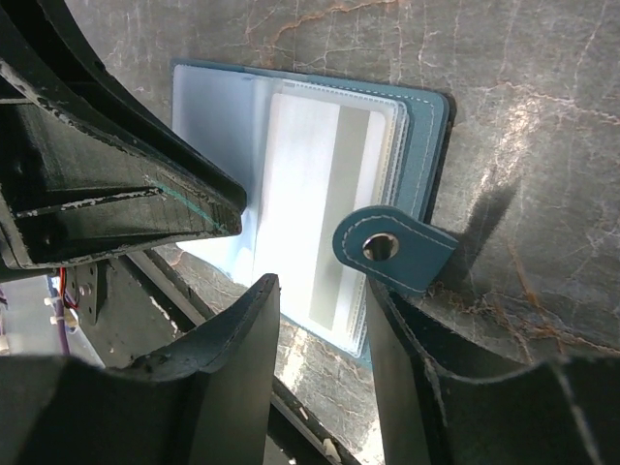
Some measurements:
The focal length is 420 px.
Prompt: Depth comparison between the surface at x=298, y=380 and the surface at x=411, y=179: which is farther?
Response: the surface at x=298, y=380

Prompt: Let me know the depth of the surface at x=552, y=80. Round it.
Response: about 11 centimeters

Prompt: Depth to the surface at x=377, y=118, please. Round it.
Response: about 14 centimeters

